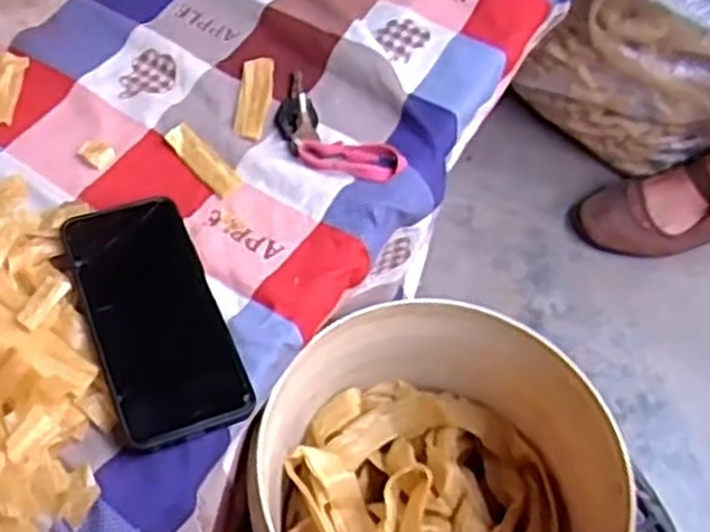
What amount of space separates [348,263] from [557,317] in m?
0.444

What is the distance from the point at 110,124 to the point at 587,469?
0.436 m

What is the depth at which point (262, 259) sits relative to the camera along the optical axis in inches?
21.50

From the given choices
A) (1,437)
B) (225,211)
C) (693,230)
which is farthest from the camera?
(693,230)

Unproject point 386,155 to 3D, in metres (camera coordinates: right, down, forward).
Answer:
(0.021, -0.075, 0.581)

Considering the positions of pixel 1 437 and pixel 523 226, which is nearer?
pixel 1 437

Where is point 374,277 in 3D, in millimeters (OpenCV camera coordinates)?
(14, 9, 650)

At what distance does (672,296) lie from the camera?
94.7 cm

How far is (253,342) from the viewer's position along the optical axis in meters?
0.515

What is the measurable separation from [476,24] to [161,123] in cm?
25.3

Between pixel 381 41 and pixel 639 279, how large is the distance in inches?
18.33

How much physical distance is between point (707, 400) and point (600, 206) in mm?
227

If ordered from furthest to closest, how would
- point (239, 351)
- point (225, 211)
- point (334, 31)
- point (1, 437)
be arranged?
point (334, 31) → point (225, 211) → point (239, 351) → point (1, 437)

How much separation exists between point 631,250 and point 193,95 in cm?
55.6

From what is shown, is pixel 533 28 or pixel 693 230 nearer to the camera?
pixel 533 28

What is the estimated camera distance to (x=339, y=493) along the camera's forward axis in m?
0.703

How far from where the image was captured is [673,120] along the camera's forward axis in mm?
934

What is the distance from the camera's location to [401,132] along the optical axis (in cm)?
60.3

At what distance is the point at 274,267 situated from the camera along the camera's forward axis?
543 mm

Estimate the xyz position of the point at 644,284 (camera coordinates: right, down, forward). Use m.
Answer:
(0.313, 0.019, 0.957)

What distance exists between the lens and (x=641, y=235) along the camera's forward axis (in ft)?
3.146

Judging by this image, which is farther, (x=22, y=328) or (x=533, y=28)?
(x=533, y=28)

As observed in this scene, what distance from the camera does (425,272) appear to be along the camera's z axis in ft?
3.119
